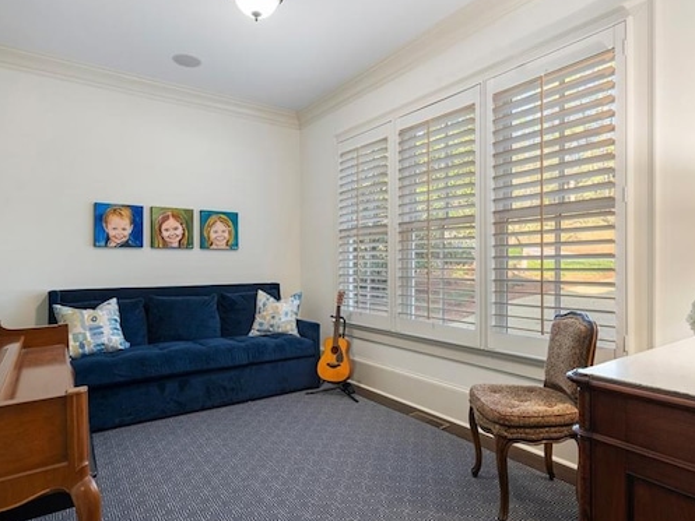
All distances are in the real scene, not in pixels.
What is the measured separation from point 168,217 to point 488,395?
132 inches

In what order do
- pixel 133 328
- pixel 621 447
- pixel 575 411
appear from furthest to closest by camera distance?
pixel 133 328 → pixel 575 411 → pixel 621 447

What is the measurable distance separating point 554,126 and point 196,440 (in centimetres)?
299

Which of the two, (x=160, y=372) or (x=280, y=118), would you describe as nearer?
(x=160, y=372)

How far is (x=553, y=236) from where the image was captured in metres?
2.44

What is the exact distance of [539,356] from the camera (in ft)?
8.25

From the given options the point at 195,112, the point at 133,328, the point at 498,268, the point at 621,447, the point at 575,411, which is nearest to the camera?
the point at 621,447

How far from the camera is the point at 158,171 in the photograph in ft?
13.3

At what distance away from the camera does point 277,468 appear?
2.41 m

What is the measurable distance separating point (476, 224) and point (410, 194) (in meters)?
0.73

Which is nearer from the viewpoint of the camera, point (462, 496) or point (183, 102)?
point (462, 496)

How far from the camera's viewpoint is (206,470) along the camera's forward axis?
2398mm

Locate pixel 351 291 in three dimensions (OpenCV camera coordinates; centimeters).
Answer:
(4, 30, 411)

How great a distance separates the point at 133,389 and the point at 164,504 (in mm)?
1300

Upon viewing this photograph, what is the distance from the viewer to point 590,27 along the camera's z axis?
228cm

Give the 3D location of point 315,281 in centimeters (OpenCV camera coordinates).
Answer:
(-36, 23, 468)

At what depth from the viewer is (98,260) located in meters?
3.76

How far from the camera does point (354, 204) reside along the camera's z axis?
4.09 m

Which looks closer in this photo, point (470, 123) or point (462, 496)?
point (462, 496)

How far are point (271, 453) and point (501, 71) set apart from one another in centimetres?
284

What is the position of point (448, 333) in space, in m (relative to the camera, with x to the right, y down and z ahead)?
(0.74, 0.53, 3.10)

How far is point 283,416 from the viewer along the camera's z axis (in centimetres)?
323

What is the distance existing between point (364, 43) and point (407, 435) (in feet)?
9.71
